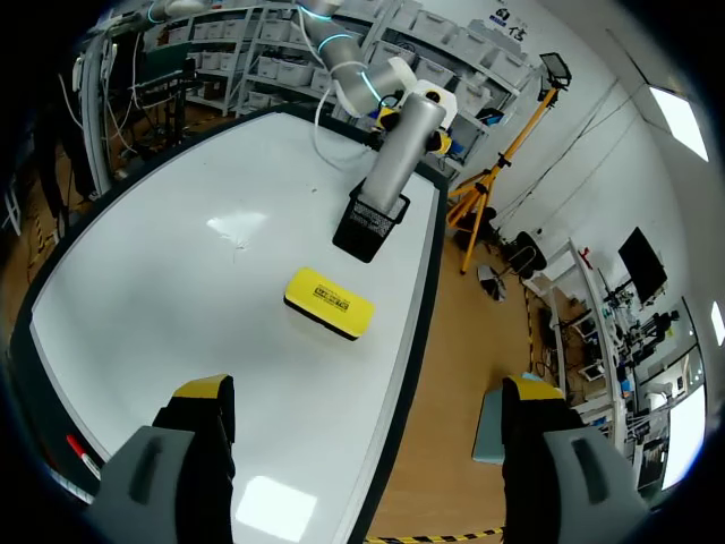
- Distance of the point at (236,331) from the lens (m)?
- 0.24 m
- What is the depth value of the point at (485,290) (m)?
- 1.81 m
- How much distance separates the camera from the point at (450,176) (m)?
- 2.06 m
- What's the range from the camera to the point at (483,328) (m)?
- 1.57 m
